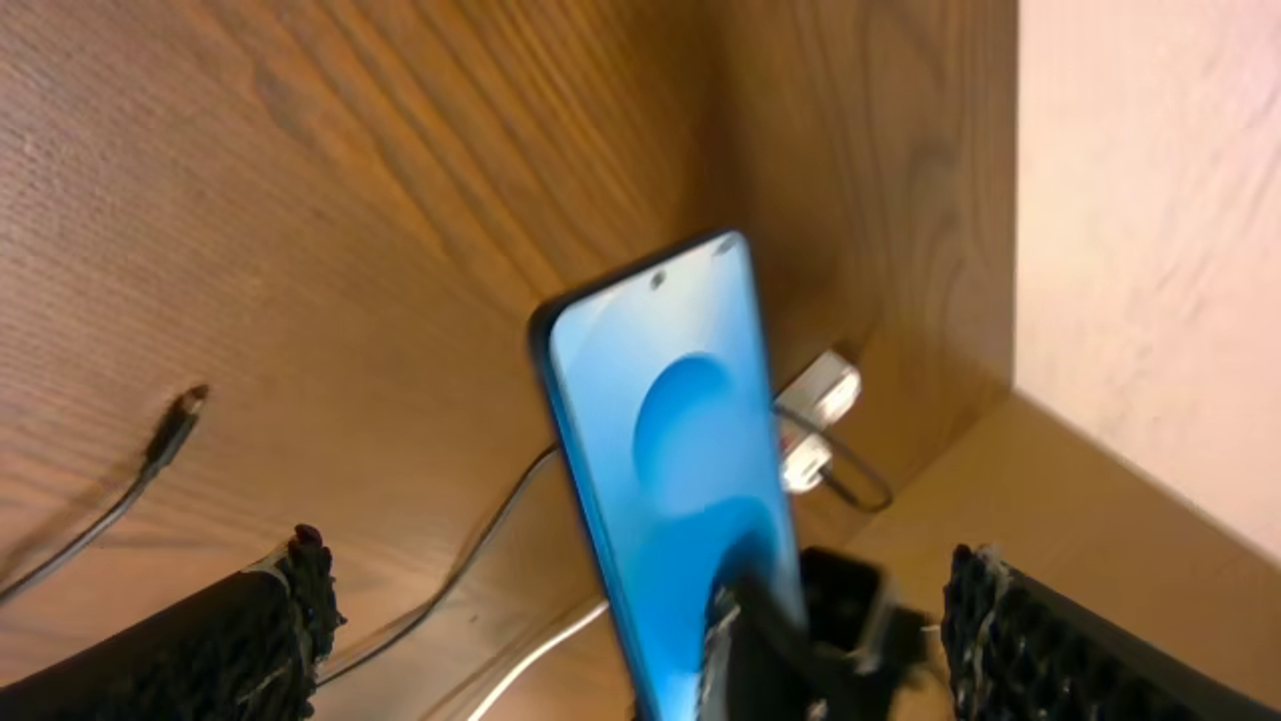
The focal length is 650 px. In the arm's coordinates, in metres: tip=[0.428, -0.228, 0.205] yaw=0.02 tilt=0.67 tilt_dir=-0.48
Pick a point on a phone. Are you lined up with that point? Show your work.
Phone: pixel (647, 343)
Where the gripper would land if it went straight down: (292, 109)
Offset right in the image ≈ 0.044 m
Offset up in the image ≈ -0.017 m
Image right, in the arm's axes = (cos(yaw), sin(yaw)) = (cos(0.02), sin(0.02)) = (1.000, 0.020)
Image up, in the arm's axes = (-sin(yaw), cos(yaw)) = (-0.020, 1.000)
Move = offset right × image right + offset up × image up = 0.044 × (1.000, 0.020) + (-0.017) × (-0.020, 1.000) = (0.044, -0.016) m
New position = tip + move = (0.428, -0.228) + (0.044, -0.016) = (0.472, -0.244) m
Distance to move = √(0.044² + (-0.016)²) = 0.047 m
Lined up (within 0.02 m)? 0.047 ≥ 0.02, so no
